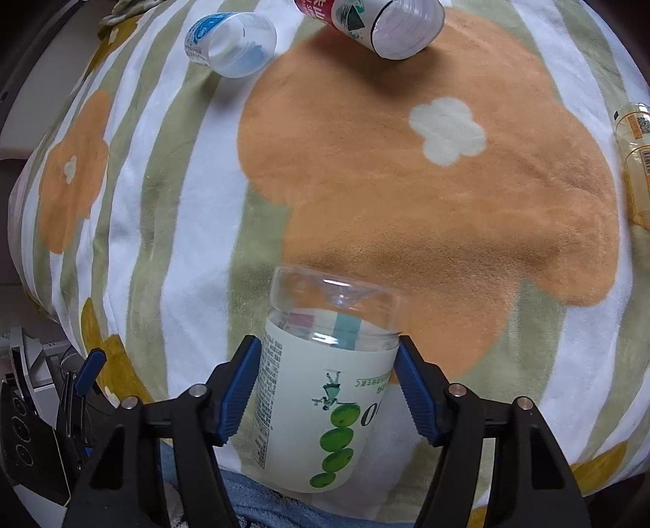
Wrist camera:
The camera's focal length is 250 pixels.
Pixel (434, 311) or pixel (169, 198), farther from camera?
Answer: Pixel (169, 198).
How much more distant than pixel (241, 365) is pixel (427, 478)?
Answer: 1.0 in.
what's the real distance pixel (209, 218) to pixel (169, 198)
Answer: 2.3 in.
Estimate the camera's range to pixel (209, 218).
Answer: 6.1 in.
